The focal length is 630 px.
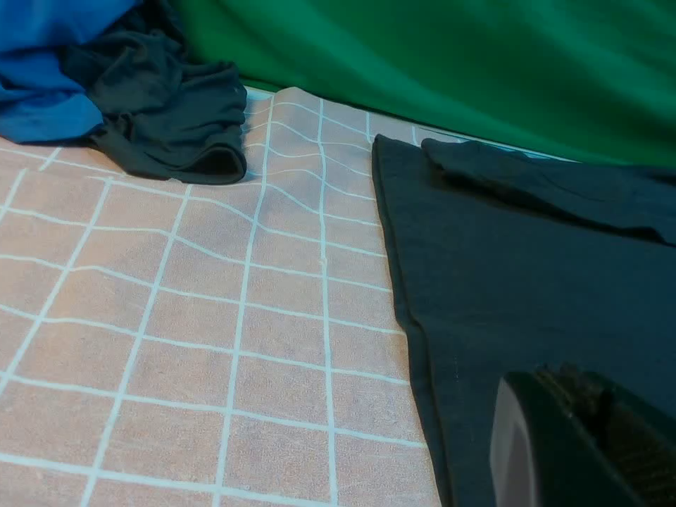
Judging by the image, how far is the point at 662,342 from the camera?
0.431 meters

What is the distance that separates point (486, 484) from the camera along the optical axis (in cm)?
28.6

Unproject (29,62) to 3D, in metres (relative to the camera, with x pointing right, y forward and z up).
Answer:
(-0.207, 0.422, 0.129)

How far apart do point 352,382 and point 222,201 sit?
16.1 centimetres

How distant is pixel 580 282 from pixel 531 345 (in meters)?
0.105

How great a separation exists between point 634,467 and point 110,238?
1.041 feet

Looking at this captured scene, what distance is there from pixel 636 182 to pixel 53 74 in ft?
1.786

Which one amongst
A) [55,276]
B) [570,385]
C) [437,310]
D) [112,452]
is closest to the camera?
[570,385]

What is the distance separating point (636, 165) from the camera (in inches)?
27.17

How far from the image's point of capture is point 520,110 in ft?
2.138

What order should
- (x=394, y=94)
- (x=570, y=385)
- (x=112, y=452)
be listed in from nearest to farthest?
(x=570, y=385)
(x=112, y=452)
(x=394, y=94)

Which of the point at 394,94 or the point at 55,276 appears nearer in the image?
the point at 55,276

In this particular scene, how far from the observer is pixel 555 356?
38.3 cm

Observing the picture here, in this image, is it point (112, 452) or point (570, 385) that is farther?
point (112, 452)

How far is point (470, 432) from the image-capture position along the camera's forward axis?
310 mm

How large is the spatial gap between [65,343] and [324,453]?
0.128m

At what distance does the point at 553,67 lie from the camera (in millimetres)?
630

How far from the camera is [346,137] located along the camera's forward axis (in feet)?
1.870

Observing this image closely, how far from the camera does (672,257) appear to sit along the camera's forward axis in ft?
1.789

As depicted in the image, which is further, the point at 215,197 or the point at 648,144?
the point at 648,144

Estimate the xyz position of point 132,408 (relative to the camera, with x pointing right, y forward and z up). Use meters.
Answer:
(-0.087, 0.267, -0.066)

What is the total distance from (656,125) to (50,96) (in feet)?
1.883

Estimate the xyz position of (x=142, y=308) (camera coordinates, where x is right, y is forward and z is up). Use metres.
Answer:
(-0.100, 0.320, -0.028)
